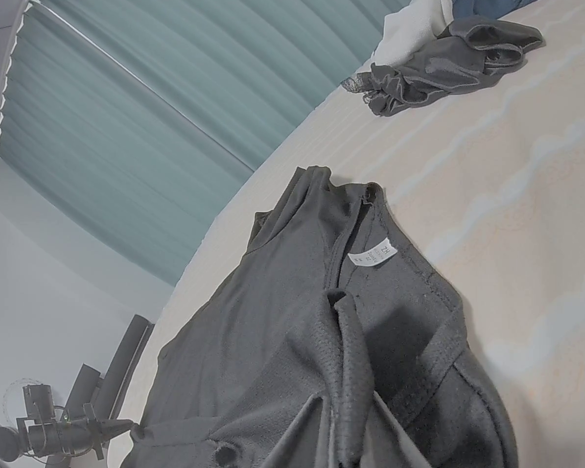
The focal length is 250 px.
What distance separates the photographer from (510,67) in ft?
0.513

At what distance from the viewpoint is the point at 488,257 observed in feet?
0.322

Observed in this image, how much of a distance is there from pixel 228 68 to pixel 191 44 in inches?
11.40

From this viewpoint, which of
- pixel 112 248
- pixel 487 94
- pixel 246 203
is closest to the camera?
pixel 487 94

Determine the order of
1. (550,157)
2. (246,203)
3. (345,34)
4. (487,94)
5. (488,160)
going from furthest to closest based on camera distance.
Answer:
(345,34) → (246,203) → (487,94) → (488,160) → (550,157)

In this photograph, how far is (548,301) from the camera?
0.064 metres

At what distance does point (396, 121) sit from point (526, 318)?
0.291 meters

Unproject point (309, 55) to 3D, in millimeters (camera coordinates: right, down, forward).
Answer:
(63, -1050, 1342)

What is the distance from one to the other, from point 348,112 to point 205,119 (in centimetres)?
138.8

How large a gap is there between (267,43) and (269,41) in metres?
0.015

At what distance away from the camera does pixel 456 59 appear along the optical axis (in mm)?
195

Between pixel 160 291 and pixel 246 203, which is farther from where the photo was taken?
pixel 160 291

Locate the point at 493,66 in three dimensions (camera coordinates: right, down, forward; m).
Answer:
(0.177, -0.163, 0.169)

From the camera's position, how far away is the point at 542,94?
118 mm

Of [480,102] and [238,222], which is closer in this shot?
[480,102]

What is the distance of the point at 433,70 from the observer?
0.746ft

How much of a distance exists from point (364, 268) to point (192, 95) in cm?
180.7

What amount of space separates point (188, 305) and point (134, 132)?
167.8 cm

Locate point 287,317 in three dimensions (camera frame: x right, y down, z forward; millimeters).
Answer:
(-5, 68, 203)

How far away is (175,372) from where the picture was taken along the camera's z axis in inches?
14.71

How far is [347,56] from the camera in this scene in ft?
4.313

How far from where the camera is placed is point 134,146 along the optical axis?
1.781 metres

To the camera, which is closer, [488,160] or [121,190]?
[488,160]
